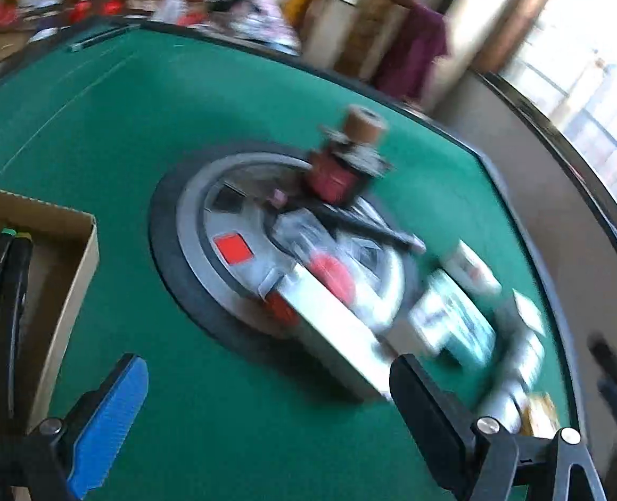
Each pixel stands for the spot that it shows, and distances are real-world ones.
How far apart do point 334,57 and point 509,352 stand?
121.4 centimetres

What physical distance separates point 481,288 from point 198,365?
10.24 inches

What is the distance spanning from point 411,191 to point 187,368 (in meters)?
0.327

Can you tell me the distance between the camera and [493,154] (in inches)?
55.58

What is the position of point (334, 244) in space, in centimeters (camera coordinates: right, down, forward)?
(2.0, -0.5, 26.1)

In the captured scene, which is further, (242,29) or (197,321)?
(242,29)

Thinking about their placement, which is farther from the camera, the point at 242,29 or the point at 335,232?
the point at 242,29

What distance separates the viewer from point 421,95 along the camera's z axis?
1092 mm

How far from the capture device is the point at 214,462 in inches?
5.38

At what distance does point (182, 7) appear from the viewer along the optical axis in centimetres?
134.1

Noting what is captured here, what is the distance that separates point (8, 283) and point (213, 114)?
0.871ft

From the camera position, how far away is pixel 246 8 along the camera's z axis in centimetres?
134.1

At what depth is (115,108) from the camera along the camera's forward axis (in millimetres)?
270

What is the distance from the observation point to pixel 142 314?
0.169 meters

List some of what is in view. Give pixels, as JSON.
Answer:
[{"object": "cardboard box", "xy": [78, 248]}]

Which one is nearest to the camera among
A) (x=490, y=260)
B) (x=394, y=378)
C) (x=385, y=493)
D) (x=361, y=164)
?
(x=394, y=378)

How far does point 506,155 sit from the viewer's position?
133.2cm

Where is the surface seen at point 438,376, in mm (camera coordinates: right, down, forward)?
(105, 97, 232)
